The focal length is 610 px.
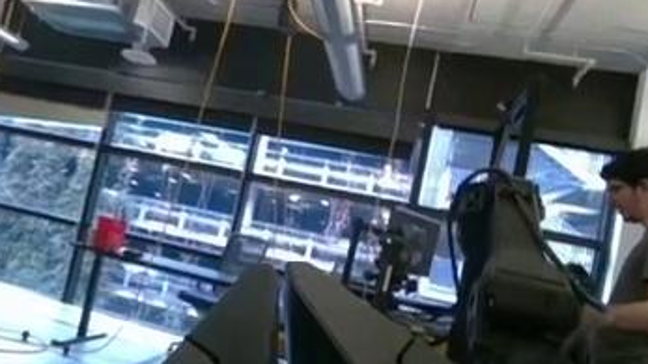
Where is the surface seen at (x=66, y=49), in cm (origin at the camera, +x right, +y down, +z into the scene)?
(-242.2, -125.1, 539.8)

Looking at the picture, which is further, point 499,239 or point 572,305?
point 499,239

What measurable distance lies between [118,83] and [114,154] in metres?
0.654

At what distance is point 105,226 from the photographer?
16.047ft

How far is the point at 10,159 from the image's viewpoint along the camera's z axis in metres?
5.271

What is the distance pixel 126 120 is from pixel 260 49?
134.8 cm

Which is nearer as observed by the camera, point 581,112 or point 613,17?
point 613,17

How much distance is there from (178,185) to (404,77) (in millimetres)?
2077

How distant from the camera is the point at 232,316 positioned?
0.264 feet

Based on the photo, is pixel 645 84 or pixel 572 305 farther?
pixel 645 84

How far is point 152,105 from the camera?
5226 millimetres

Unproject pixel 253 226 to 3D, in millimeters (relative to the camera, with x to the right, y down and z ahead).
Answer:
(-602, 370, 4985)

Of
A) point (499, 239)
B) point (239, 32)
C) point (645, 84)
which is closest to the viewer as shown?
point (499, 239)

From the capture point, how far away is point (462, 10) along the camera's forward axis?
4.404 meters

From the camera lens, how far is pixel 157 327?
4925 mm

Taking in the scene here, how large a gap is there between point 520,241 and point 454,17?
417.8cm

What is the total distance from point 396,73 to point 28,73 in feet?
11.125

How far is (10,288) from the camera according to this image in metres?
5.042

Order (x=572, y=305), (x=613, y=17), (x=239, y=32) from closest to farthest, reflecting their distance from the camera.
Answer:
1. (x=572, y=305)
2. (x=613, y=17)
3. (x=239, y=32)

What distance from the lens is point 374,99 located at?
503.7cm

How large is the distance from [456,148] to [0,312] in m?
3.970

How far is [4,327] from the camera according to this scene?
4.442 meters

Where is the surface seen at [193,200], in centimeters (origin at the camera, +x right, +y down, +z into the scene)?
(-112.3, 15.9, 506.2)
